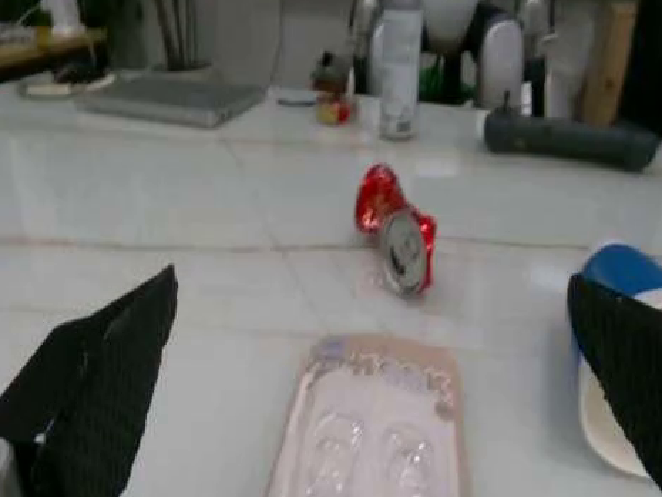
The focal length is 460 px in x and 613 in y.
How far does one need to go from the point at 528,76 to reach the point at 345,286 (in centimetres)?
75.7

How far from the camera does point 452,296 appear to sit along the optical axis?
39.2 centimetres

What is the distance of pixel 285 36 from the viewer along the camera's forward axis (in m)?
2.65

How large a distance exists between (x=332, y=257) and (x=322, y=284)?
1.54 inches

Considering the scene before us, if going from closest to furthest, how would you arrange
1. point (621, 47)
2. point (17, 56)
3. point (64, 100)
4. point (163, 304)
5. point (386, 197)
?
point (163, 304)
point (386, 197)
point (64, 100)
point (17, 56)
point (621, 47)

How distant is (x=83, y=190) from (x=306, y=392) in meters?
0.41

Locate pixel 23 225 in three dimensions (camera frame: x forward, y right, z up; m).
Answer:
(0.503, -0.341, 0.019)

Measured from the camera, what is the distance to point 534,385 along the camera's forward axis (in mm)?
313

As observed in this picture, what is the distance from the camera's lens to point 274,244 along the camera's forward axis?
1.521 feet

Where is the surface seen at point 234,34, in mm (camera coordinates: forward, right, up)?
(2759, -574, 945)

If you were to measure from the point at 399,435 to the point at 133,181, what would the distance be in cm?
45.5

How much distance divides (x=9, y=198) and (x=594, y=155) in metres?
0.74

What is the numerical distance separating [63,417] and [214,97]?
0.81m

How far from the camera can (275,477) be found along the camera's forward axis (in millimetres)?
259

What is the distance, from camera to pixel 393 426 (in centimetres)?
28.8

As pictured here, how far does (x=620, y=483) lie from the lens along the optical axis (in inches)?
10.04

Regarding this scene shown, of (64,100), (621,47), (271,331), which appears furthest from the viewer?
(621,47)

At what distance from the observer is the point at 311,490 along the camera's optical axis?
25.3cm

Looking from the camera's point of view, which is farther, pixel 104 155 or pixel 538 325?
pixel 104 155

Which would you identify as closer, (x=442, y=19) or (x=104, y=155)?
(x=104, y=155)

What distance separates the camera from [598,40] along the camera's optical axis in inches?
76.60

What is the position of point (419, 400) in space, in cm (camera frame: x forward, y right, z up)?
(30.3, 5.8, -7.6)

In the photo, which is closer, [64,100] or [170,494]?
[170,494]
